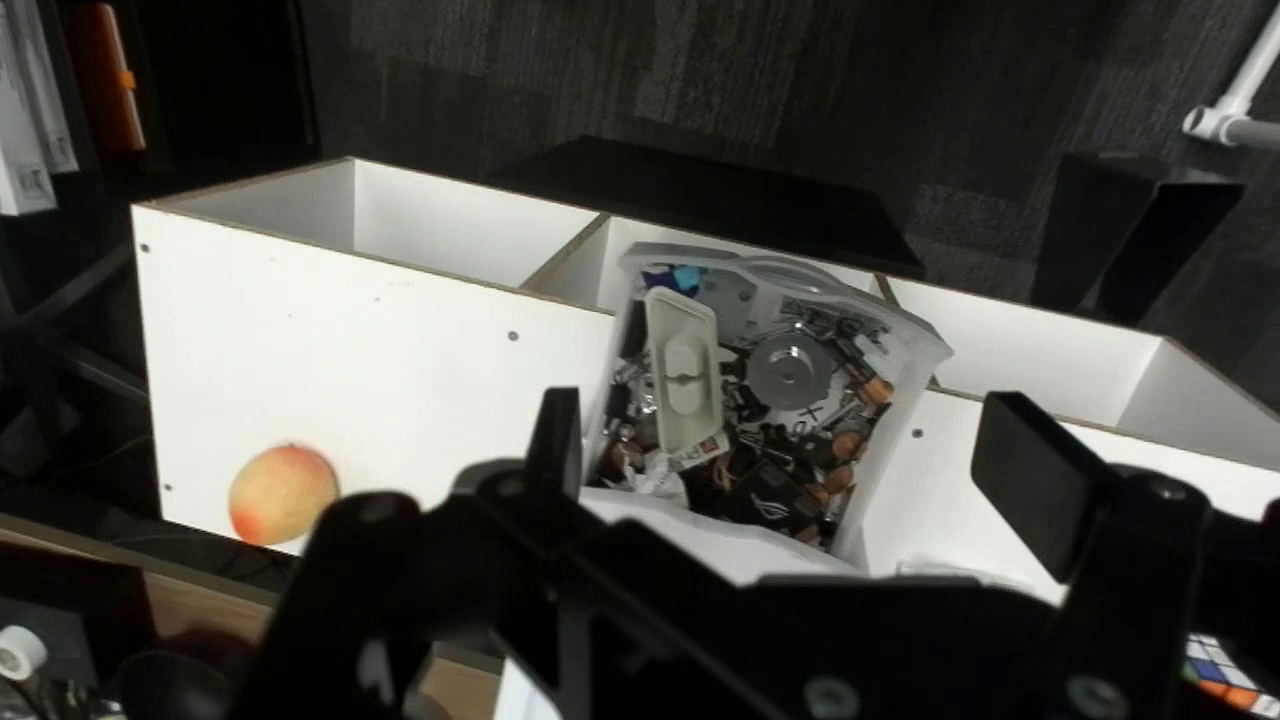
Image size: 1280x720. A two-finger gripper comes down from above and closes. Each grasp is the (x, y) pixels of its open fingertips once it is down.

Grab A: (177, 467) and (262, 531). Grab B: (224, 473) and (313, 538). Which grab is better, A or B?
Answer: B

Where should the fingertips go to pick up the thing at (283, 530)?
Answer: [[234, 458], [317, 538]]

